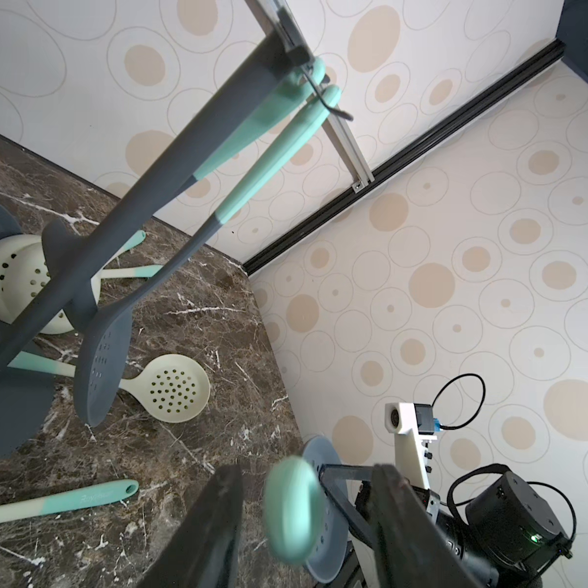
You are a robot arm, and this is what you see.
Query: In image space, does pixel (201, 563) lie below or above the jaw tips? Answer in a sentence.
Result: In the picture, pixel (201, 563) is below the jaw tips.
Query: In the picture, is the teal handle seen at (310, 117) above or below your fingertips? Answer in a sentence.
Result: The teal handle seen at (310, 117) appears above the fingertips in the picture.
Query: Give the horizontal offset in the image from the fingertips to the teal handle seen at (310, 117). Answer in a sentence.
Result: The left/right gap between the gripper fingers and the teal handle seen at (310, 117) measures 0.003 m to the right.
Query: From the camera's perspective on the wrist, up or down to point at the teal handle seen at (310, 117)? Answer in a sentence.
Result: Judging by the wrist camera, the tool tip reaches alignment with the teal handle seen at (310, 117) by moving up.
